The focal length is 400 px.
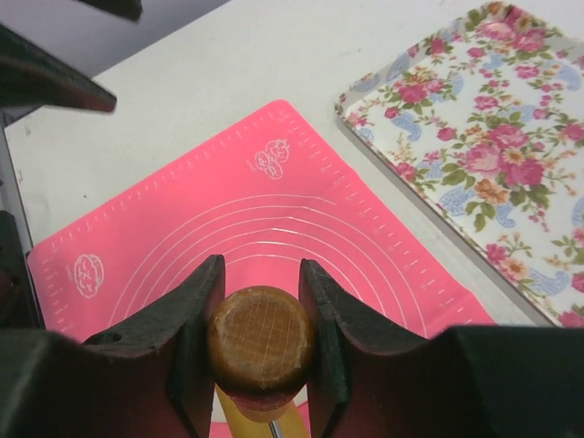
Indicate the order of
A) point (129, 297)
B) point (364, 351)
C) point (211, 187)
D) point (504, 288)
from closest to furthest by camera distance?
point (364, 351), point (504, 288), point (129, 297), point (211, 187)

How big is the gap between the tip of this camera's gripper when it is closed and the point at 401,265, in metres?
0.191

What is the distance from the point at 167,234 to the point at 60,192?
146mm

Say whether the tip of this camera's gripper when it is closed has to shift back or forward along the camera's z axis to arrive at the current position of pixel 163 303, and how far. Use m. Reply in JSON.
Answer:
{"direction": "back", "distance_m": 0.054}

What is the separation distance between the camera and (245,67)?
45.0cm

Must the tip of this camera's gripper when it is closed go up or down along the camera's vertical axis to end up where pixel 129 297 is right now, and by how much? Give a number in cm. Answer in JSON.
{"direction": "down", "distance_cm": 5.1}

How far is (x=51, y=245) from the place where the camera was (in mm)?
376

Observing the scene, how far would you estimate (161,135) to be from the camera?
1.381ft

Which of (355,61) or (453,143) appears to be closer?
(453,143)

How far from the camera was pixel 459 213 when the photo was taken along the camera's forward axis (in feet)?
1.061

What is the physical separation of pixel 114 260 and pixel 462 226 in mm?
301

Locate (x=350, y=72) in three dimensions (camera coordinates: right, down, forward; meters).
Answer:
(0.061, -0.154, 0.419)

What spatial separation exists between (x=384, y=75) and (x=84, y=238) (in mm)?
335

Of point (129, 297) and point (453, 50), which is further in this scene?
point (453, 50)

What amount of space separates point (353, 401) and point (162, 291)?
0.976ft

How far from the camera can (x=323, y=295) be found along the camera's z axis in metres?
0.104

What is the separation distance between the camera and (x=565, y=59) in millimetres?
378

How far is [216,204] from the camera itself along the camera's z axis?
0.367m

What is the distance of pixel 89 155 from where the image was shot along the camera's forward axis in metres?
0.425

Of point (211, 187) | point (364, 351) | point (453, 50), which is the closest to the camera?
point (364, 351)

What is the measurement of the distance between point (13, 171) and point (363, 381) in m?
0.507

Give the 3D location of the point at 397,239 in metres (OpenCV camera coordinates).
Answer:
(0.084, 0.016, 0.324)

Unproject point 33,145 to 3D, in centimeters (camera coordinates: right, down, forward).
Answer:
(-30.7, -8.7, 45.0)

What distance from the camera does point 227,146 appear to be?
0.398m

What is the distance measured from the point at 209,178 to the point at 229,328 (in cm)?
30.4

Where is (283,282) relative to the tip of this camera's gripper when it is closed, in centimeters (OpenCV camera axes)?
(0.4, 3.3, 17.2)

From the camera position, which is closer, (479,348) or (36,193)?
(479,348)
